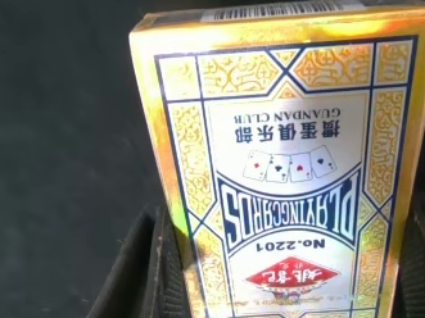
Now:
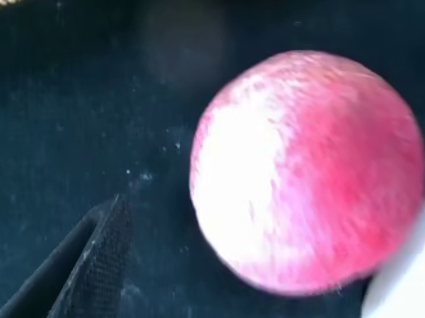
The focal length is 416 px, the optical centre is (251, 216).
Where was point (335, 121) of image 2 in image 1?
out of view
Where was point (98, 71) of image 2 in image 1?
out of view
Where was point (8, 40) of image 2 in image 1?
out of view
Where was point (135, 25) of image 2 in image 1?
out of view
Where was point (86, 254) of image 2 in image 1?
on the gripper
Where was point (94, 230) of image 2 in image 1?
on the gripper
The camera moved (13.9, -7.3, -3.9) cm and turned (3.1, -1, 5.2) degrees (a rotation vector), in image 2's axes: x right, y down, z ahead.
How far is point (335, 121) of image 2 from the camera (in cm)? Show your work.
Match in image 1: out of view, so can't triangulate
Depth ≈ 9.3 cm
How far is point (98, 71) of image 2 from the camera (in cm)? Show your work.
Match in image 1: out of view, so can't triangulate
Depth ≈ 14.1 cm
